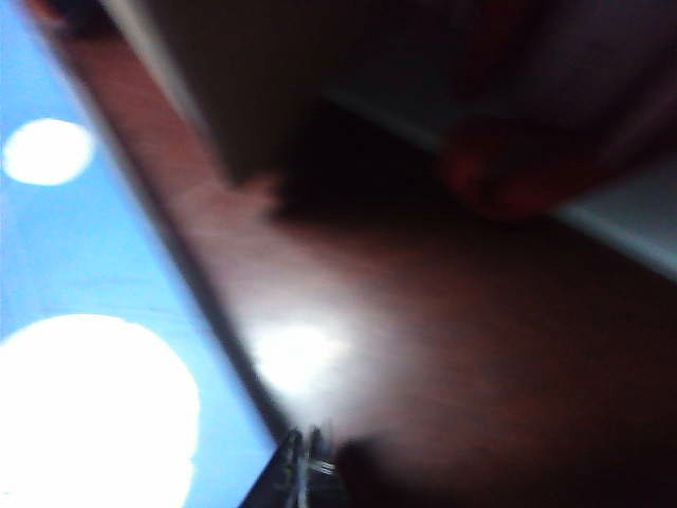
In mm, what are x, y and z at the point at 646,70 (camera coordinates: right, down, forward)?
(61, -37, 97)

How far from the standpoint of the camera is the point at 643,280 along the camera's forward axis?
0.119 metres

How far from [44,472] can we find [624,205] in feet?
0.533

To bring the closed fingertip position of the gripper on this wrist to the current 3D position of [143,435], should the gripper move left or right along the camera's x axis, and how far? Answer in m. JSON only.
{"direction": "left", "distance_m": 0.043}

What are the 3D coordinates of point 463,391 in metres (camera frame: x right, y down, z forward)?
(0.029, 0.034, 0.117)

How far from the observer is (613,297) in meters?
0.119

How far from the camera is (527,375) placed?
0.382 ft

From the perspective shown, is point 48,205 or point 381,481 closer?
point 381,481

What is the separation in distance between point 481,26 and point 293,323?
86 mm

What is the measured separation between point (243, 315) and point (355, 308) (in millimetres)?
31

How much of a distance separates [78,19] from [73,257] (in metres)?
0.095

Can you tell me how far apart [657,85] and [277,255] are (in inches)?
3.85

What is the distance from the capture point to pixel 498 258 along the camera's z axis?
0.415 feet

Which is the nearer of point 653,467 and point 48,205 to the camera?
point 653,467

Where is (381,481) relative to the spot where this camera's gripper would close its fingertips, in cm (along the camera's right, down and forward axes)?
(1.8, 1.6, 1.7)

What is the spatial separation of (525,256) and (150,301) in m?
0.104

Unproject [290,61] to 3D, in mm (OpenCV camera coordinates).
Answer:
(-12, -43, 109)

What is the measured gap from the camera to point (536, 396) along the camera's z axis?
0.375ft

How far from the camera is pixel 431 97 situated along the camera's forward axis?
13.6 cm

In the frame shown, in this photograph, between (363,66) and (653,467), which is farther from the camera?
(363,66)

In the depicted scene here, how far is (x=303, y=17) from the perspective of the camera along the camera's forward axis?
0.102 metres

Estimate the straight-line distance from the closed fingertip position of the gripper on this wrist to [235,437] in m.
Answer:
0.033

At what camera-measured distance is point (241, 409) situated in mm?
123

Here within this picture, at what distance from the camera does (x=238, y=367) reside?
127 millimetres
